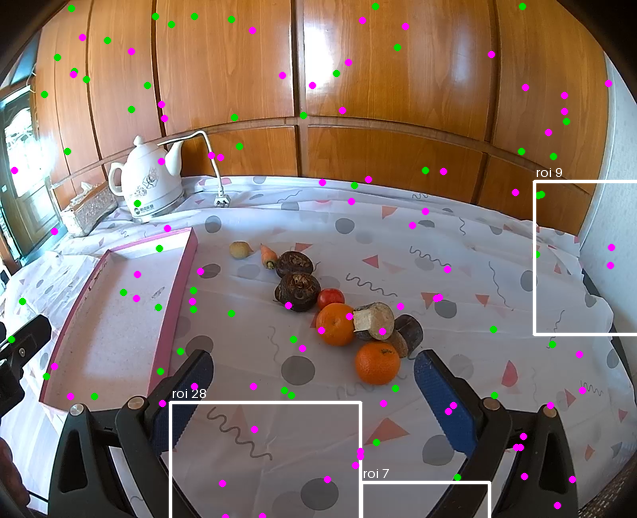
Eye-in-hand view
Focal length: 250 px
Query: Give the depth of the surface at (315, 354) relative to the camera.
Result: 22.9cm
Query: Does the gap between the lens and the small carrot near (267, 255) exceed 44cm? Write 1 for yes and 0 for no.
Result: 0
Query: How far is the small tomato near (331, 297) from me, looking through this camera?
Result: 25.5cm
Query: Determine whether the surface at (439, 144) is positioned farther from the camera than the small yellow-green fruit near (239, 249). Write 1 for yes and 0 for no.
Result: 1
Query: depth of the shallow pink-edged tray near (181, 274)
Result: 28.2cm
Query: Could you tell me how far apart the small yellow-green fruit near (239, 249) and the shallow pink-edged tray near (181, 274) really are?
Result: 8.9cm
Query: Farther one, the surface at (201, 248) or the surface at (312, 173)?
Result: the surface at (312, 173)
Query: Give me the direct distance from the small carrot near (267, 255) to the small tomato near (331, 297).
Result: 11.3cm
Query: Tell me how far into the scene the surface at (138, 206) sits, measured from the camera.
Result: 43.9cm
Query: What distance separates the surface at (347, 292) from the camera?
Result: 29.4cm
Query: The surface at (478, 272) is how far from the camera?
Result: 30.8cm
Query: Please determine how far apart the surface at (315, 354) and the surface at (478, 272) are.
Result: 27.1cm
